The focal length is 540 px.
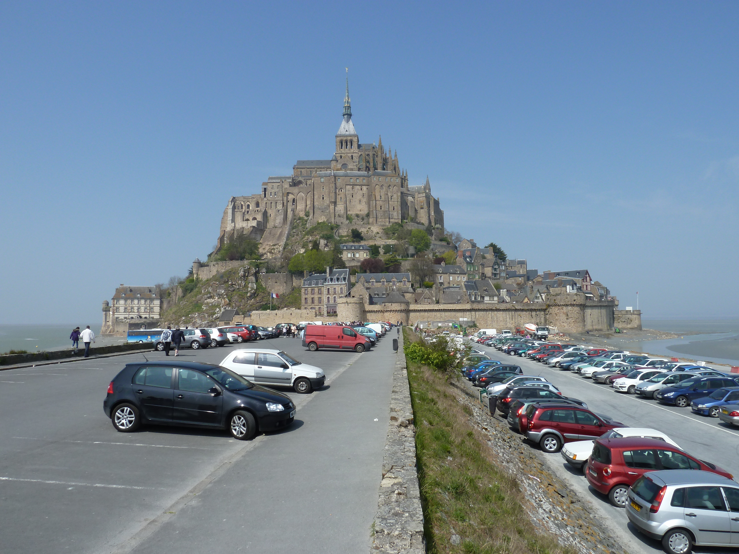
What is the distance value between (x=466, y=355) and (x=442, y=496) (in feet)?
51.7

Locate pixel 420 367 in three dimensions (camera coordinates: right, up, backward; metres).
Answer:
(2.05, -3.62, -21.34)

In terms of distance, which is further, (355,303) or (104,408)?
(355,303)

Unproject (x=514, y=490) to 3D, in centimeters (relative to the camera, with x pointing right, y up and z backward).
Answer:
(264, -387, -973)

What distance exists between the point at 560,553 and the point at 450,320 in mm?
69484

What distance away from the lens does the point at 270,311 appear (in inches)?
2835

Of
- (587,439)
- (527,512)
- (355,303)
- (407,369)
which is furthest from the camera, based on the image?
(355,303)

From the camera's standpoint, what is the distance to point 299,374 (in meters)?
14.5

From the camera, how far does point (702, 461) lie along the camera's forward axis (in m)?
11.2

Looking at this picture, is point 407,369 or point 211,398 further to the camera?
point 407,369

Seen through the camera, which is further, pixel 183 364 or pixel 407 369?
pixel 407 369

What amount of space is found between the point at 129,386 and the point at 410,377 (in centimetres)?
1015

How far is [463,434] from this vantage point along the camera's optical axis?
467 inches

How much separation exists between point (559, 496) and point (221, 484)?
315 inches

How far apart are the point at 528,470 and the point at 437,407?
261 cm

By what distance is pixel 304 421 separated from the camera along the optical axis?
10.6 meters

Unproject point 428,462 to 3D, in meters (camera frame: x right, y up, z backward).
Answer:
(0.94, -2.96, -8.52)

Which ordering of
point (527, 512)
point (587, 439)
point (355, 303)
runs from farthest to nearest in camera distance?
point (355, 303), point (587, 439), point (527, 512)

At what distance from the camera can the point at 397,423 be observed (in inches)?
369

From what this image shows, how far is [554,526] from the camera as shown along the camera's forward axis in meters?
9.36

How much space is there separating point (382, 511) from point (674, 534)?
6.65 meters

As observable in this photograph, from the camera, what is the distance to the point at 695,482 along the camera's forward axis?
9.27 meters

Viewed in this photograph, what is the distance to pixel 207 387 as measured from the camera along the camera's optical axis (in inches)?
362
